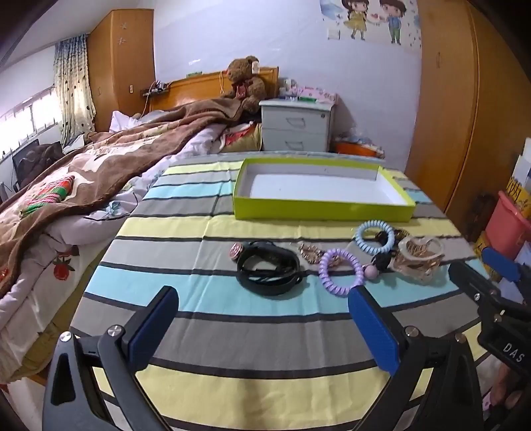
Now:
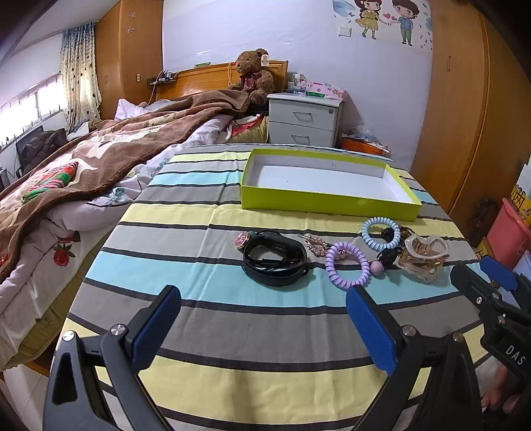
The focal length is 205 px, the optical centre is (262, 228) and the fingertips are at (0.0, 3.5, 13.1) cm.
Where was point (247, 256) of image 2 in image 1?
[241, 267]
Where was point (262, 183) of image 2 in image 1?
[255, 192]
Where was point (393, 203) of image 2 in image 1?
[386, 206]
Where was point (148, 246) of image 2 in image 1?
[144, 260]
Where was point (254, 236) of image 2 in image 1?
[247, 247]
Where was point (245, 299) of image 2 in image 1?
[240, 309]
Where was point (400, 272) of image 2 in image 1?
[395, 274]
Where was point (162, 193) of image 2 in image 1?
[157, 206]
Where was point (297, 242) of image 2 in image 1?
[290, 251]
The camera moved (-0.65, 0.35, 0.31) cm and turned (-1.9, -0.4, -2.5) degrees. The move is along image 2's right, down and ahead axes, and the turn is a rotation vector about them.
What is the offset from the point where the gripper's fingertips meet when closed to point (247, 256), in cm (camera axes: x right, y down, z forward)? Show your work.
Match in image 1: (241, 267)
Lens distortion: small
Corrected for the turn = (241, 267) rotated by (1.9, 0.4, 2.5) degrees = (241, 259)
Disparity in x = 241 - 247 = -6 px, too small to triangulate
Estimated depth ≈ 20.7 cm
Right of the camera = (x - centre x) · depth / focal length = (247 - 262) · 20.7 / 205 = -1.5 cm
Down from the camera = (y - centre y) · depth / focal length = (256 - 228) · 20.7 / 205 = 2.8 cm
Offset = (right, down, depth) - fingertips = (-1.5, 2.8, 20.7) - (0.0, 3.5, 13.1) = (-1.5, -0.7, 7.6) cm
Would the fingertips close on that exact spot? no
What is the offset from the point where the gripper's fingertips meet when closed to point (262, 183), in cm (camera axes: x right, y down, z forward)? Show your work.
Match in image 1: (255, 192)
Lens distortion: small
Corrected for the turn = (255, 192) rotated by (1.9, 0.4, 2.5) degrees = (258, 185)
Disparity in x = 258 - 262 = -4 px, too small to triangulate
Estimated depth ≈ 32.3 cm
Right of the camera = (x - centre x) · depth / focal length = (262 - 262) · 32.3 / 205 = 0.0 cm
Down from the camera = (y - centre y) · depth / focal length = (183 - 228) · 32.3 / 205 = -7.1 cm
Offset = (right, down, depth) - fingertips = (0.0, -7.1, 32.3) - (0.0, 3.5, 13.1) = (0.0, -10.6, 19.2) cm
Would the fingertips close on that exact spot? no
